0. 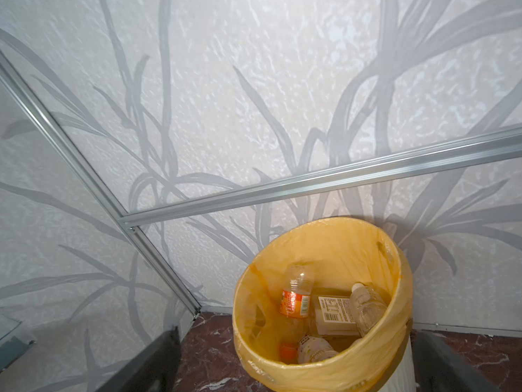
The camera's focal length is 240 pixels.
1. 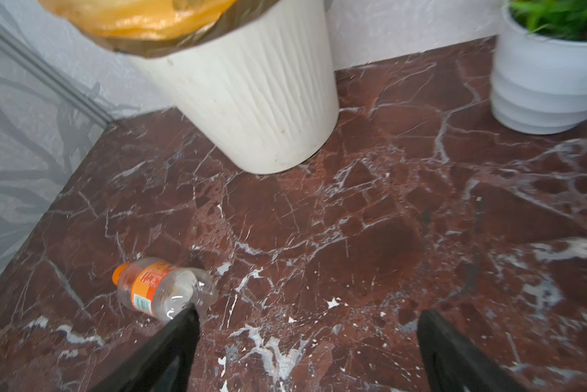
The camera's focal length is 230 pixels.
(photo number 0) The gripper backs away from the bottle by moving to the left.
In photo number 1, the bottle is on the left.
